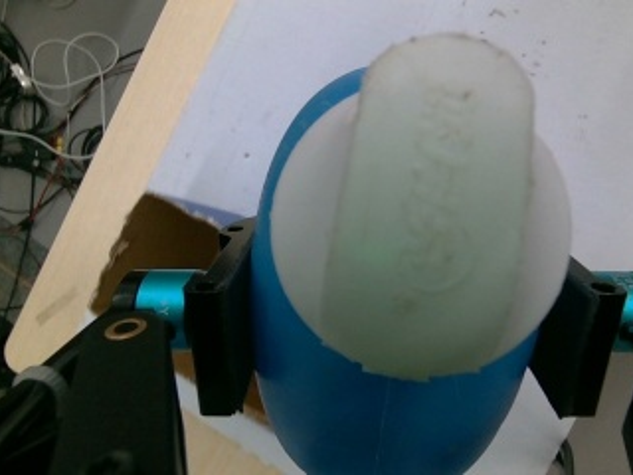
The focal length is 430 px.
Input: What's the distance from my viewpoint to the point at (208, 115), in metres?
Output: 0.481 metres
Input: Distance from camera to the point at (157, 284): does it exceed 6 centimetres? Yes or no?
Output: yes
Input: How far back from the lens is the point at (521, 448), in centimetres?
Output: 39.4 centimetres
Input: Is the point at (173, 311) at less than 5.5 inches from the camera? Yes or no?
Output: yes
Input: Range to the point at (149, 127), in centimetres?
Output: 50.7 centimetres
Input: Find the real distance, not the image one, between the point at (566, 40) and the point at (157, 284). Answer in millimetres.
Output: 457 millimetres
